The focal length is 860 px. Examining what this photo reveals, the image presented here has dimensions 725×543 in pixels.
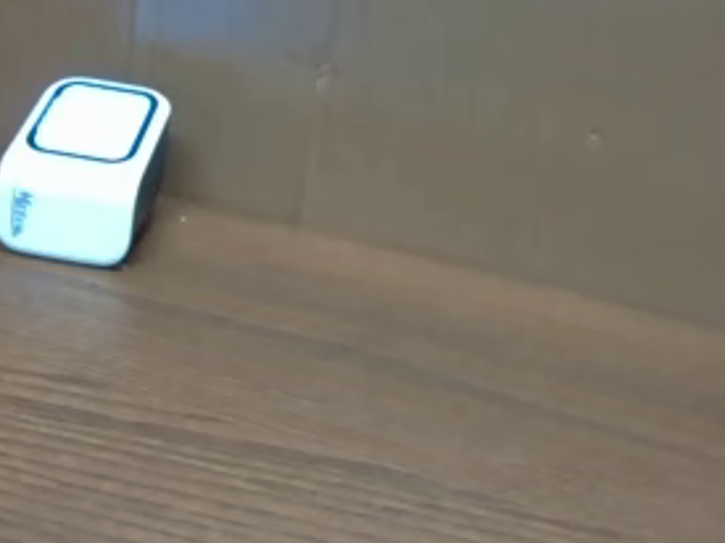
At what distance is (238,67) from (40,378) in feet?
0.96

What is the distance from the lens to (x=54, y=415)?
0.40 m

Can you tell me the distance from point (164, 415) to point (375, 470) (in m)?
0.11

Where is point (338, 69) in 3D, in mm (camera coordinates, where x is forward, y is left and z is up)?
(607, 18, 143)

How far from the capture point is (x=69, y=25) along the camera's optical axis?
0.64 meters

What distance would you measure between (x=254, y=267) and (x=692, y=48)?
31.5cm

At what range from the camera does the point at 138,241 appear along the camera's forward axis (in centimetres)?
58.4

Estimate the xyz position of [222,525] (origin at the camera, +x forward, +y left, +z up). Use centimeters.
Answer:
(35.8, 5.9, -10.7)

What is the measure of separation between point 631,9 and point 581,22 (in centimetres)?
3.1

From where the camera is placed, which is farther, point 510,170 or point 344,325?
point 510,170

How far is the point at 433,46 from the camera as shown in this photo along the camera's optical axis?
0.58 metres

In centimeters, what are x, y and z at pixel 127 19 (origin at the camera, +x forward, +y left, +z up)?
(62.8, 17.6, 18.9)

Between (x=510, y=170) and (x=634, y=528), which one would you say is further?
(x=510, y=170)

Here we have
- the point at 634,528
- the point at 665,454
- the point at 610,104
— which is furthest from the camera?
the point at 610,104

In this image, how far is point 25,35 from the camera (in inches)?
25.66

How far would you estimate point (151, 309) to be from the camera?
504 millimetres

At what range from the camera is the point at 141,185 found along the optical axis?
0.54 m

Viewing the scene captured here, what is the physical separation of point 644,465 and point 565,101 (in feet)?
0.82

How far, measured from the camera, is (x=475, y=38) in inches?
22.74

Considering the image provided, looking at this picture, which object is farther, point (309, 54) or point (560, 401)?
point (309, 54)

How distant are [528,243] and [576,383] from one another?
14.1cm

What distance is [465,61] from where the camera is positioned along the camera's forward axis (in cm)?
58.5

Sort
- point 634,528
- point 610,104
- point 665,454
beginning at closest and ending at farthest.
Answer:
point 634,528 < point 665,454 < point 610,104
